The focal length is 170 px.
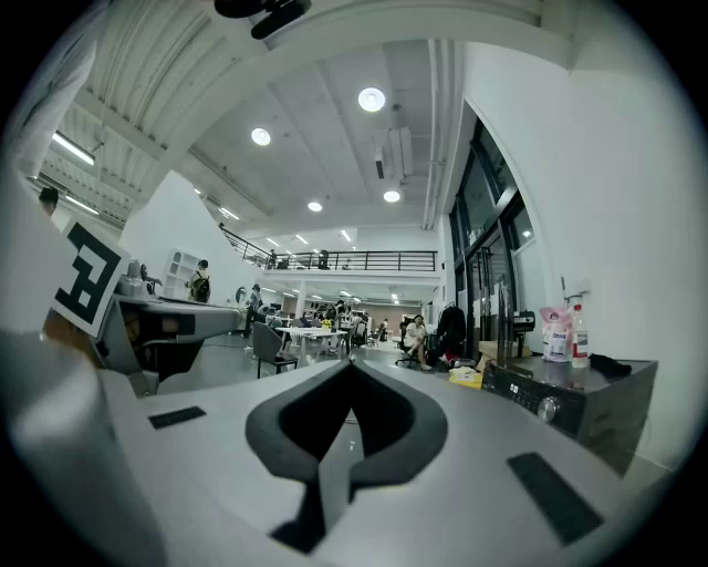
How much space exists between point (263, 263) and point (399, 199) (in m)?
5.938

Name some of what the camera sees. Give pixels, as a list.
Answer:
- dial (545, 409)
- washing machine (576, 404)

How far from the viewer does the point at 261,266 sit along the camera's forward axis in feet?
21.552

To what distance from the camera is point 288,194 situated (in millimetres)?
5363

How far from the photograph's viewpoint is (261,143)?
3414mm

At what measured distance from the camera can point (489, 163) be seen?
205.3 cm

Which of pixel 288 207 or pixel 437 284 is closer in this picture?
pixel 437 284

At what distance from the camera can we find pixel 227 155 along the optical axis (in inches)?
143.19

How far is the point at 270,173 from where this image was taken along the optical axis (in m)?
4.453

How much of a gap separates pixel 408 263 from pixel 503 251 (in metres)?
3.729

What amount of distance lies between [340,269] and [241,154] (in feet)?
16.319

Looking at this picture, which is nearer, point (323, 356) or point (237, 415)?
point (237, 415)

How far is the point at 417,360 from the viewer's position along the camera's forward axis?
3.451 metres

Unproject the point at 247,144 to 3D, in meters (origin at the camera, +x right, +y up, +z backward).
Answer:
(-2.993, 3.816, -3.409)

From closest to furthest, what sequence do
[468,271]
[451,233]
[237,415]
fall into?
1. [237,415]
2. [468,271]
3. [451,233]

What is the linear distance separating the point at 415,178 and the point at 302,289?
17.368 feet

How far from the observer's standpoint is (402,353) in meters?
4.419

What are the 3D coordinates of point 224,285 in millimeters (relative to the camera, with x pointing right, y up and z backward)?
(-3807, -125, -4160)
